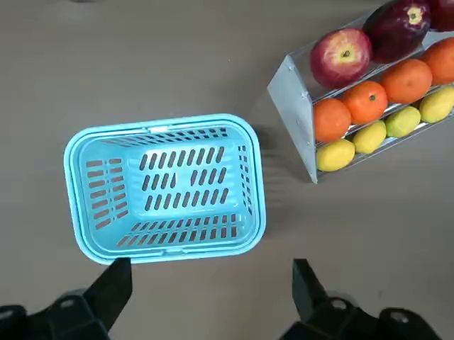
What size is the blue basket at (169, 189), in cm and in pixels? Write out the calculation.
Physical span ≈ 32.2 cm
Edges: (70, 200), (262, 180)
Span in pixels = √((262 − 70)² + (200 − 180)²) = 193 px
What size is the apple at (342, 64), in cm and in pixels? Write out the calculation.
Physical span ≈ 6.9 cm
Edges: (332, 32), (349, 83)
Span in pixels = √((349 − 332)² + (83 − 32)²) = 54 px
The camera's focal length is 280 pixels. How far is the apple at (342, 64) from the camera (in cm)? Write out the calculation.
Distance from the camera = focal length × physical span ÷ span in pixels = 280 × 6.9 ÷ 54 = 35.8 cm
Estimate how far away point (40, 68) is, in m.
0.610
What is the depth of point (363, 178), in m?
0.620
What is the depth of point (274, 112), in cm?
61.0
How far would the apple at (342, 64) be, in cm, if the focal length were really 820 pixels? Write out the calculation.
Distance from the camera = focal length × physical span ÷ span in pixels = 820 × 6.9 ÷ 54 = 104.8 cm
